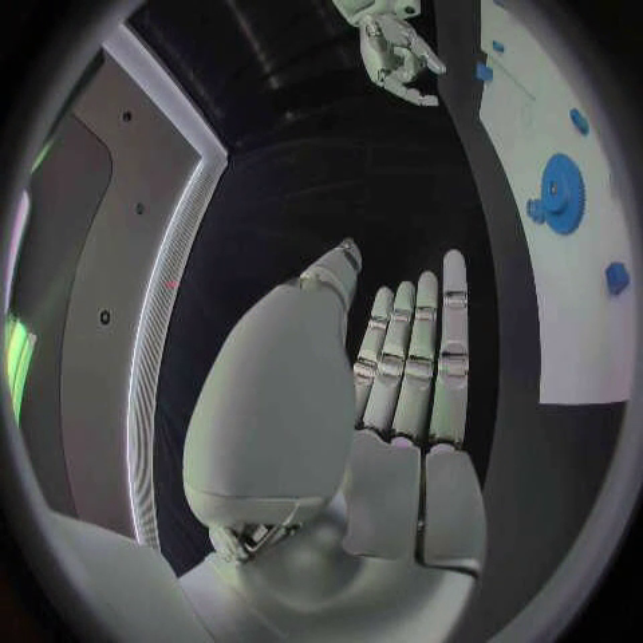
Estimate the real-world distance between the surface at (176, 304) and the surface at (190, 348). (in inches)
about 14.7 in
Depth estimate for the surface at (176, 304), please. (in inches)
about 37.5 in
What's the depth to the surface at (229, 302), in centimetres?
about 77.0 cm
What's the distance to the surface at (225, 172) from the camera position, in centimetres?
about 117.9 cm
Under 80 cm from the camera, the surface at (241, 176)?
no
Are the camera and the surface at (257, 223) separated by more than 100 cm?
no
